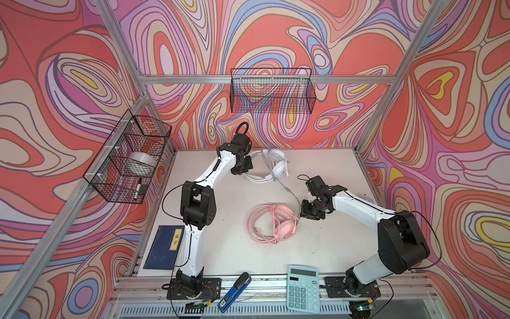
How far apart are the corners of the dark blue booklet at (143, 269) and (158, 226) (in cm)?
17.7
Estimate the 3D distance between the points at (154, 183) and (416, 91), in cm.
132.9
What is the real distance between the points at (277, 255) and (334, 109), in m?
0.824
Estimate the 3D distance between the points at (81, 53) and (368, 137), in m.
1.384
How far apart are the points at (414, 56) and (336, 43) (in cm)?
34.4
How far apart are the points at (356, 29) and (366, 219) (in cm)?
77.8
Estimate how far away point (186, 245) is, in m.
0.613
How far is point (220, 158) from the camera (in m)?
0.654
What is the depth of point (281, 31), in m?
0.810
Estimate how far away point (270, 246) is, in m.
0.846
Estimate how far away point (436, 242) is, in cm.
73.1
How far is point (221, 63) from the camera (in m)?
0.901
